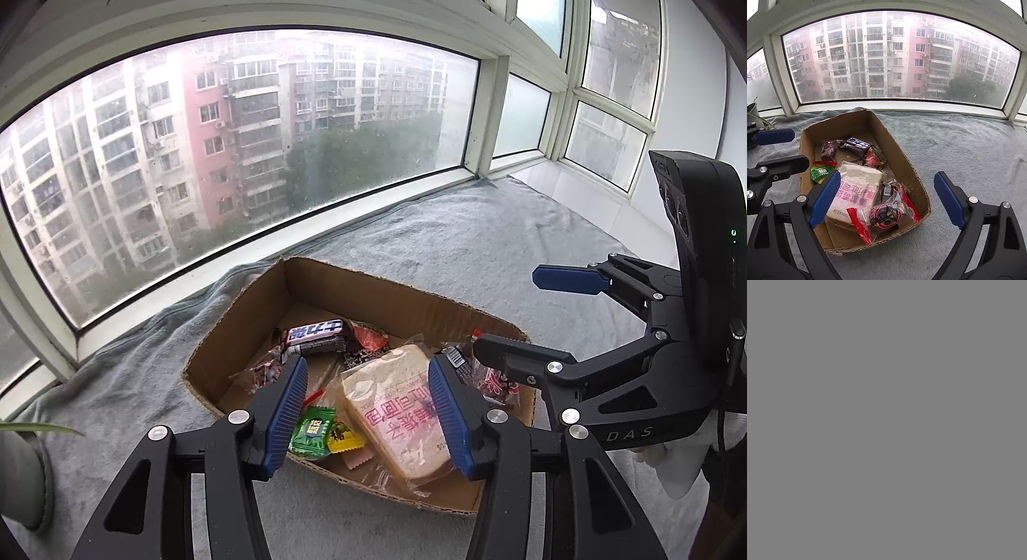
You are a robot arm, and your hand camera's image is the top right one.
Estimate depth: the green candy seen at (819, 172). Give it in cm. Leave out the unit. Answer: 21.7
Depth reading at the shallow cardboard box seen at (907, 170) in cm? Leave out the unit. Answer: 20.6
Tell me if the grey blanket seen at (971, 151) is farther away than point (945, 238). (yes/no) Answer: yes
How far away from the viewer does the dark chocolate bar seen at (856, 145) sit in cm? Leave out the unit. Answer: 26.8
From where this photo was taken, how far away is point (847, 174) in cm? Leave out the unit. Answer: 20.5
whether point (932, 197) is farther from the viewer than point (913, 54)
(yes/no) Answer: no
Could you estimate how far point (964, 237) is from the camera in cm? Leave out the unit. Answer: 4.3
